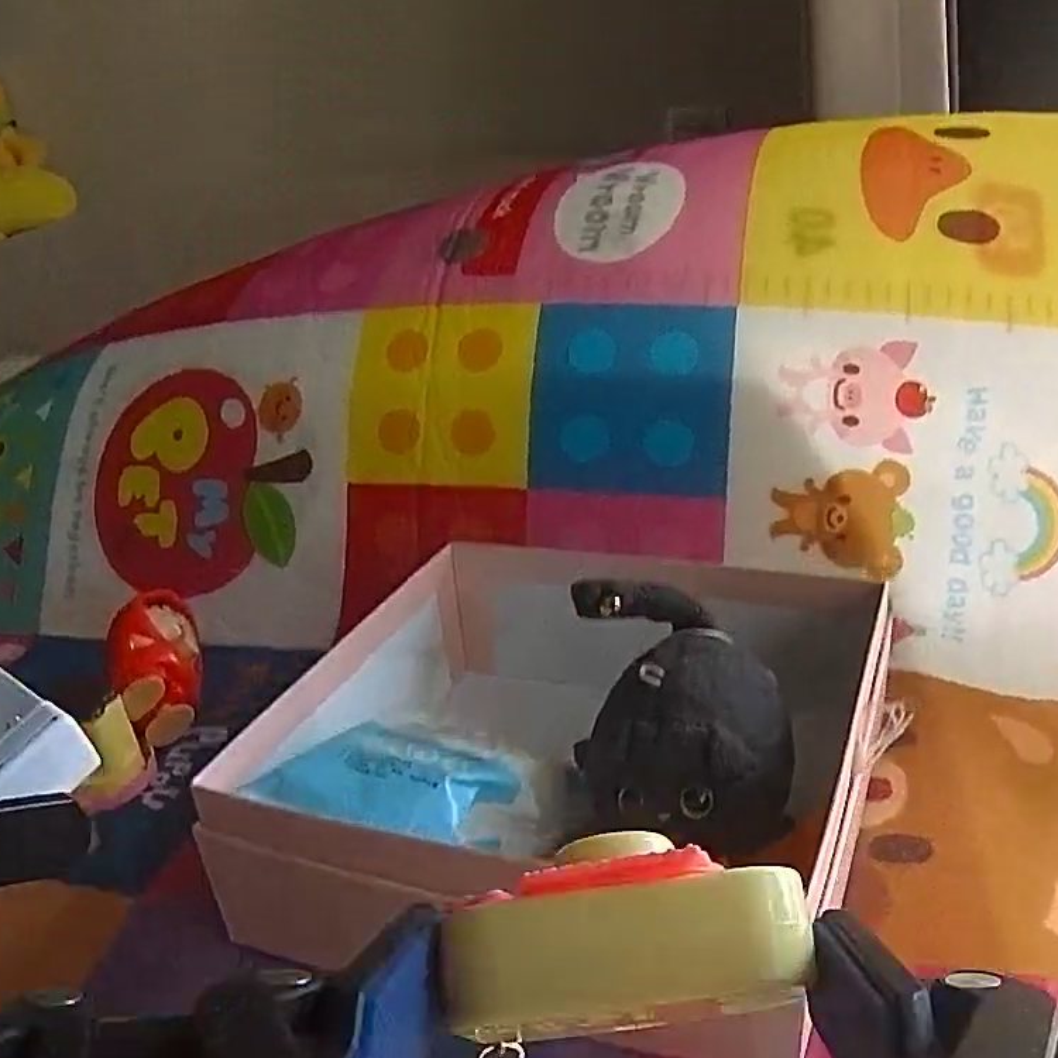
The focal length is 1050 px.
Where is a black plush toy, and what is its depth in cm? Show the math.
Pixel: (684, 754)
Edges: (595, 720), (787, 717)
Apparent size = √((787 − 595)² + (720 − 717)²) = 192 px
Real size ≈ 6.3 cm
Depth = focal length × real size ÷ apparent size = 1050 × 6.3 ÷ 192 = 34.5 cm
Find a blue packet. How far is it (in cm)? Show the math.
Pixel: (387, 780)
Edges: (293, 756), (503, 805)
Apparent size = √((503 − 293)² + (805 − 756)²) = 216 px
Real size ≈ 7.1 cm
Depth = focal length × real size ÷ apparent size = 1050 × 7.1 ÷ 216 = 34.5 cm
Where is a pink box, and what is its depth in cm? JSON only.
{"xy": [481, 639], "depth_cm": 47.9}
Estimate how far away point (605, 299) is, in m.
0.502
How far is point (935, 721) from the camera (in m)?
0.445
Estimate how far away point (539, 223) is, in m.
0.525
